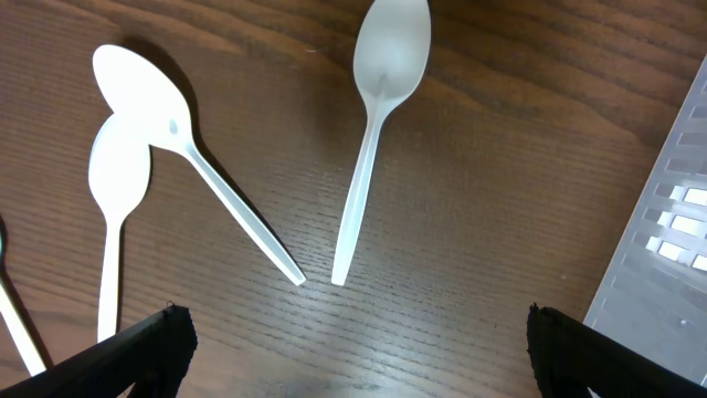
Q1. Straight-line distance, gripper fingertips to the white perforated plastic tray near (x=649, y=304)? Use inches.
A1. 6.6 in

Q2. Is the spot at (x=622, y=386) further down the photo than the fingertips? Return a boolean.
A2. true

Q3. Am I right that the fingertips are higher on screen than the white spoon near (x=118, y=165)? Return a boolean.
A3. false

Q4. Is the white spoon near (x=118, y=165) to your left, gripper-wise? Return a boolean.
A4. true

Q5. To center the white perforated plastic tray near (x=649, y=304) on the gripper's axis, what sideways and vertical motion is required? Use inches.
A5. 5.7 in to the right, then 2.0 in down

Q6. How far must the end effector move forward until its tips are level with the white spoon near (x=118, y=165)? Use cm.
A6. 12.8 cm

